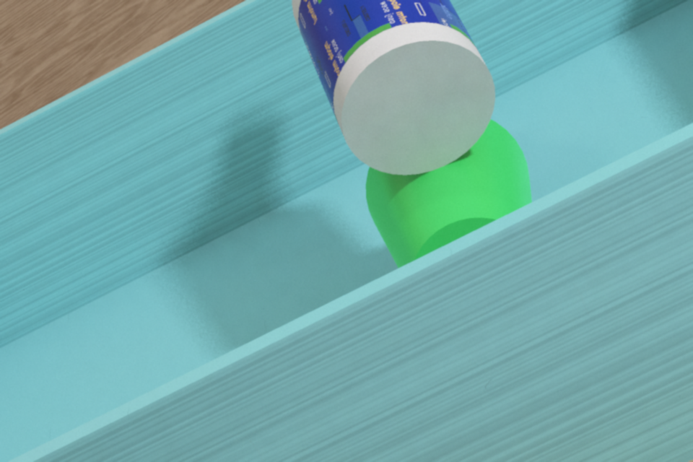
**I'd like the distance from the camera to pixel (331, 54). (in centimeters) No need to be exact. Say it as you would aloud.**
seventy-six centimetres

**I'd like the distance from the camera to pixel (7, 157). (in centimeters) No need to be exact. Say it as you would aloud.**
ninety-nine centimetres

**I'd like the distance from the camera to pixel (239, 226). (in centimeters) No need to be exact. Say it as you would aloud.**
one hundred two centimetres

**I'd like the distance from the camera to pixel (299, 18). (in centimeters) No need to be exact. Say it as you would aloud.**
eighty-one centimetres

